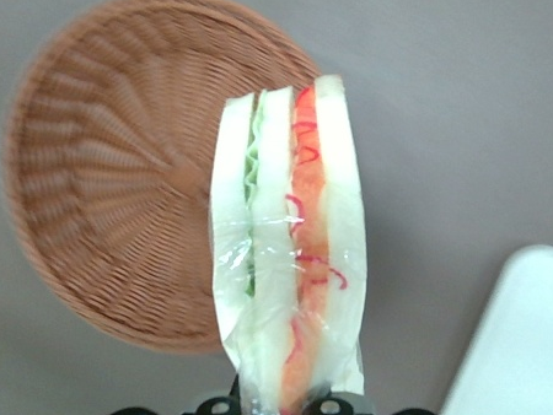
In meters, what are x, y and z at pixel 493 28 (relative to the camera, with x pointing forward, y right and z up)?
(0.385, 0.182, 0.150)

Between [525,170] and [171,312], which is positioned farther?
[171,312]

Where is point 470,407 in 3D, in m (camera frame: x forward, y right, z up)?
(0.432, 0.184, -0.190)

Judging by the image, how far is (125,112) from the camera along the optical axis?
1.436ft

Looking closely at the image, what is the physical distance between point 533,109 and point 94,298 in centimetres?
41.5

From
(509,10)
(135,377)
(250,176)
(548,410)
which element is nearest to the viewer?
(250,176)

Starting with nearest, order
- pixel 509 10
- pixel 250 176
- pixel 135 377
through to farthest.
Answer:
1. pixel 250 176
2. pixel 509 10
3. pixel 135 377

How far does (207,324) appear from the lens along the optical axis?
1.380 ft

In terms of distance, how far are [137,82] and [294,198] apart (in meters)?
0.332

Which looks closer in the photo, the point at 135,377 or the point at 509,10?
the point at 509,10

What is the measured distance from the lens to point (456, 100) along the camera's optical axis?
1.307 ft

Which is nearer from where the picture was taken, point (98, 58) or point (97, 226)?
point (98, 58)

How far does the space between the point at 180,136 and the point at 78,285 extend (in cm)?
15.8

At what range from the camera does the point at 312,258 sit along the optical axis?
0.137 m

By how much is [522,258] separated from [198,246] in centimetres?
29.1

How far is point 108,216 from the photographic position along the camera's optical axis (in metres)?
0.454

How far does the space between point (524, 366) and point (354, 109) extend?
28.4cm

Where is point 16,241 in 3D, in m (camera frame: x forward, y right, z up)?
(0.489, -0.251, -0.033)

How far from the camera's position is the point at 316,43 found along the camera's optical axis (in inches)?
16.21

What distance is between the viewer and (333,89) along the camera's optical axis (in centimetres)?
16.5

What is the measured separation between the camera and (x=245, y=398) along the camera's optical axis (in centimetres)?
12.4

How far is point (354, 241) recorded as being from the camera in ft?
0.454

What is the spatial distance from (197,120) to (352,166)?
299 mm
